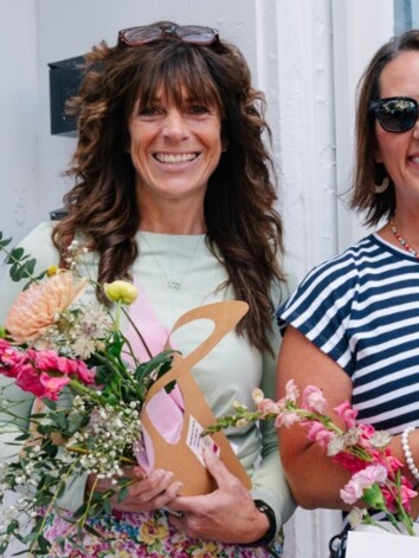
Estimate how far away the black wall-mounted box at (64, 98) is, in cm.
297.3
